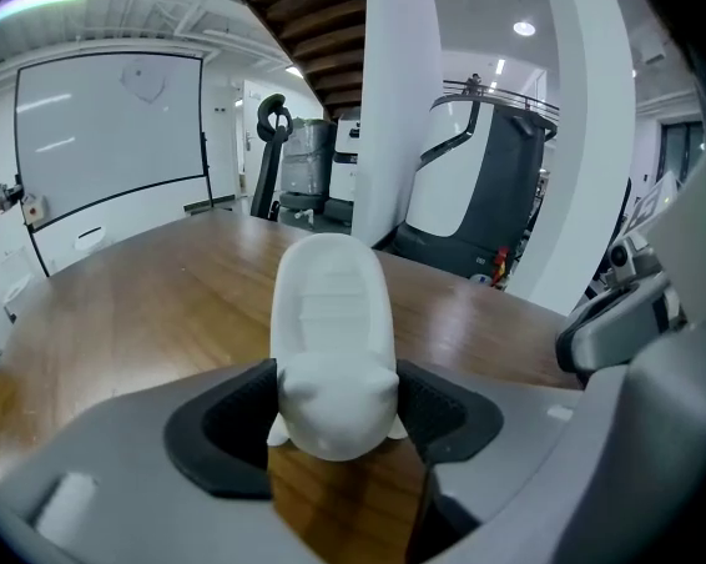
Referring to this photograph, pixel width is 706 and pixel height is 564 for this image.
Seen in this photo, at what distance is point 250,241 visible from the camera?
1.025 ft

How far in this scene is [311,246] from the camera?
120 millimetres

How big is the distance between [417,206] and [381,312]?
44.88 inches

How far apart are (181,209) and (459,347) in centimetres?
340.0

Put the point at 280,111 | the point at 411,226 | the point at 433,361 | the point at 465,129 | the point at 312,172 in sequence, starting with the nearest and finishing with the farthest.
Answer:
the point at 433,361, the point at 280,111, the point at 465,129, the point at 411,226, the point at 312,172

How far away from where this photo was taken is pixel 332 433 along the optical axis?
0.070 meters

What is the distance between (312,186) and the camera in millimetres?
1918

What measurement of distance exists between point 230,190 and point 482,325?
12.165ft

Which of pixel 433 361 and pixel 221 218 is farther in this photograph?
pixel 221 218

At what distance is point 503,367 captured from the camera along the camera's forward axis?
0.148 m

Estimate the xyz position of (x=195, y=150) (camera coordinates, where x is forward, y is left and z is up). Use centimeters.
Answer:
(86.8, 108.4, 91.0)

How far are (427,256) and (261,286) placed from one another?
109.2 centimetres

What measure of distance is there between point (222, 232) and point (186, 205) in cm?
298.1

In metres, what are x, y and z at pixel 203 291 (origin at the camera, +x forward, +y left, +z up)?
(0.189, 0.180, -0.014)

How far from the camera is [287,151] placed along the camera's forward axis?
1794 millimetres

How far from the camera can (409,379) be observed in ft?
0.260

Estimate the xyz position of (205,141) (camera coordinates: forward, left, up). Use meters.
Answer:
(0.901, 1.044, 1.001)

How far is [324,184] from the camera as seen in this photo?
195.3 centimetres

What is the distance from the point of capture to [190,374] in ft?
0.361

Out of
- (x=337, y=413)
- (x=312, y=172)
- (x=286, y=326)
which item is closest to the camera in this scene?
(x=337, y=413)

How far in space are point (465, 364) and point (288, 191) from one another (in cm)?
238.1

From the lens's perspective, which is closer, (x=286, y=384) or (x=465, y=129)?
(x=286, y=384)

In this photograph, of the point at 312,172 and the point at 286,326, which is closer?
the point at 286,326
